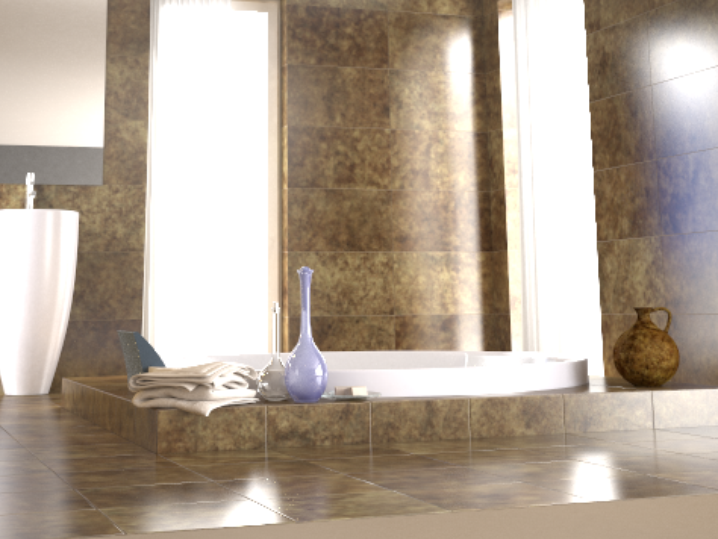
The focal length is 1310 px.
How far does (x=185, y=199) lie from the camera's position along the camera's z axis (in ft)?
23.7

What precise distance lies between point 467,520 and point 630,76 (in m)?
4.12

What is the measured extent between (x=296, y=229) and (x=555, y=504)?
4.70m

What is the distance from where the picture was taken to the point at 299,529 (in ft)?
8.64

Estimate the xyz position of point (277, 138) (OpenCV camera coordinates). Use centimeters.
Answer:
(-47, -76, 759)

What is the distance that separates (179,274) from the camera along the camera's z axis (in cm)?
720

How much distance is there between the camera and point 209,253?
728 cm

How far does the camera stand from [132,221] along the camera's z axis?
282 inches

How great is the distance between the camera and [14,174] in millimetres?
6941

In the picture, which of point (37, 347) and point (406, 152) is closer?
point (37, 347)

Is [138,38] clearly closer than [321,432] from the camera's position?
No

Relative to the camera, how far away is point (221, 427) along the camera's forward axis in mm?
4028

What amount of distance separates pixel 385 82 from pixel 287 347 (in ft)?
5.36

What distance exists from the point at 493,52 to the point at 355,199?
1241 mm

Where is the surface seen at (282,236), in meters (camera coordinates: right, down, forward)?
(-0.44, -0.19, 7.56)

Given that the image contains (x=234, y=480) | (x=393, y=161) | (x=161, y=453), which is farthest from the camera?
(x=393, y=161)

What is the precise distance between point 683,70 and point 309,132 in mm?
2357

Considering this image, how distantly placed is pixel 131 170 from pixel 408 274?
67.7 inches

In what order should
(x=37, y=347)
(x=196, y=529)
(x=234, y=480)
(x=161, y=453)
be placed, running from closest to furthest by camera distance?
(x=196, y=529)
(x=234, y=480)
(x=161, y=453)
(x=37, y=347)

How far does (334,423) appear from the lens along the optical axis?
4.15m

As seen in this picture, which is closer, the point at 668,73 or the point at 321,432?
the point at 321,432

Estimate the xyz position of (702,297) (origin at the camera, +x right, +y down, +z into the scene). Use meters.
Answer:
(1.52, 0.11, 5.95)

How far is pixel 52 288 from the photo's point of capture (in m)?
6.60
